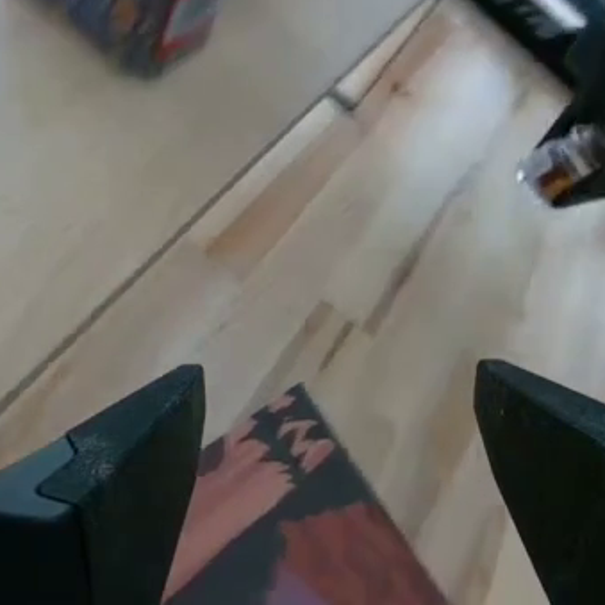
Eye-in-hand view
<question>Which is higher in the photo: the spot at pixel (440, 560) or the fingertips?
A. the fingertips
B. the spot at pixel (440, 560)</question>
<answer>A</answer>
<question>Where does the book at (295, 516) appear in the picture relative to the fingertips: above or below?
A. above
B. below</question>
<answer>B</answer>
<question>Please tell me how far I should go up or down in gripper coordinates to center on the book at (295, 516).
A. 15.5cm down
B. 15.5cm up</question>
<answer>A</answer>
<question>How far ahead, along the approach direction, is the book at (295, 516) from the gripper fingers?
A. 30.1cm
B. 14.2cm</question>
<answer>B</answer>
